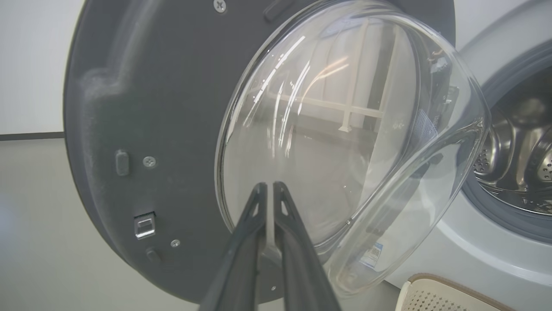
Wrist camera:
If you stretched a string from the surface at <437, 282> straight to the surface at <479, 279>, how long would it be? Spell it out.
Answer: Eight centimetres
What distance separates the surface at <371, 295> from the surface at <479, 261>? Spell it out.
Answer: Twenty-four centimetres
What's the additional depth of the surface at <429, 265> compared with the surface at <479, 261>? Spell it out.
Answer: Seven centimetres
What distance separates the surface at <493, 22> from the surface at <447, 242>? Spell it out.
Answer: Thirty-nine centimetres
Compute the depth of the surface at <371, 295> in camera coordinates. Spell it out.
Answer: Fifty-one centimetres
